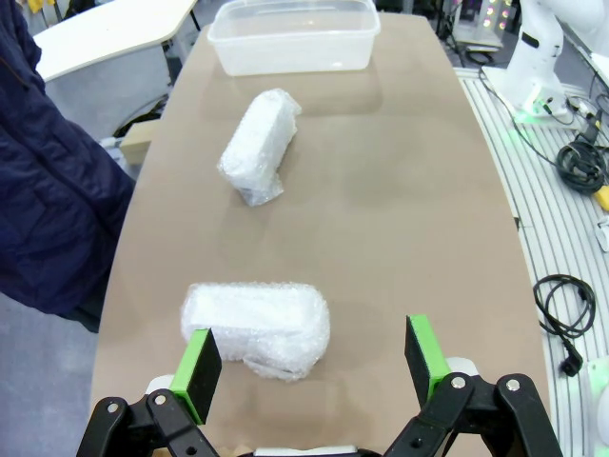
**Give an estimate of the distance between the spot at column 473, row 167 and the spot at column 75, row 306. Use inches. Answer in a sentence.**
The spot at column 473, row 167 and the spot at column 75, row 306 sit about 29.9 inches from each other.

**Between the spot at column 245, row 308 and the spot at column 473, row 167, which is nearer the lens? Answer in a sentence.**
The spot at column 473, row 167 and the spot at column 245, row 308 differ in depth, and the closer of them is the spot at column 245, row 308.

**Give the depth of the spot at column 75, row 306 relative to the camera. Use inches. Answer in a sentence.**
The spot at column 75, row 306 sits 21.9 inches from the camera.

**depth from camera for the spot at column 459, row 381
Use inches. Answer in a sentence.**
The camera depth at the spot at column 459, row 381 is 3.6 inches.

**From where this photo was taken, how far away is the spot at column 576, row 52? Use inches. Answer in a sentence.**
The camera depth at the spot at column 576, row 52 is 87.6 inches.

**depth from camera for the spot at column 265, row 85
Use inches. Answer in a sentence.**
The camera is separated from the spot at column 265, row 85 by 24.8 inches.

